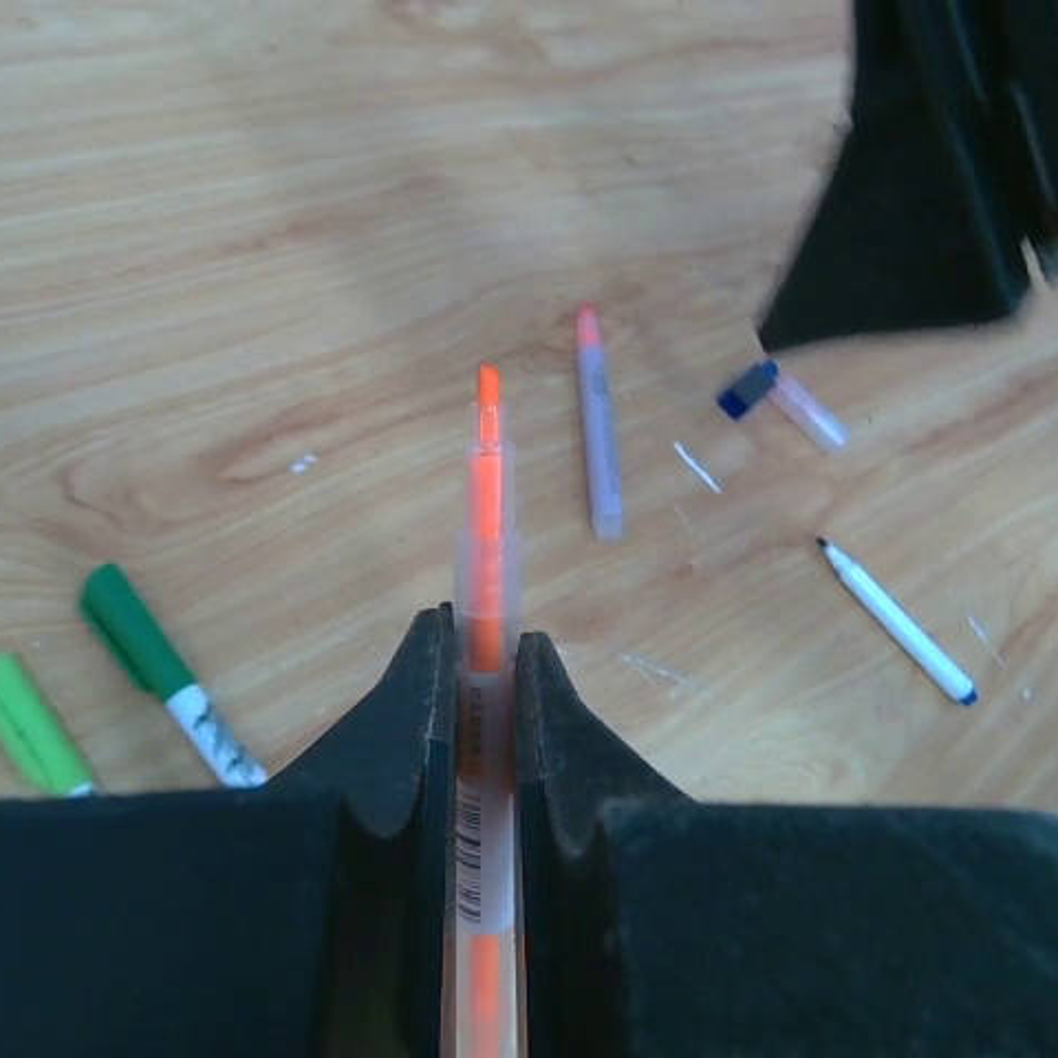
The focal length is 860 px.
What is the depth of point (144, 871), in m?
0.032
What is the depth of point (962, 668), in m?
0.351
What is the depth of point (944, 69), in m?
0.184
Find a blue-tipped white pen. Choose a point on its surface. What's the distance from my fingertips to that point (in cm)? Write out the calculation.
Where the fingertips would meet: at (489, 644), depth ≈ 14.9 cm
Blue-tipped white pen: at (880, 605), depth ≈ 34.0 cm
Forward = object depth − fingertip depth = 34.0 − 14.9 = 19.1 cm
Right of the fingertips ≈ 15.4 cm
Down from the fingertips ≈ 0.9 cm
Total distance = √(forward² + right² + down²) = √(19.1² + 15.4² + 0.9²) = 24.6 cm
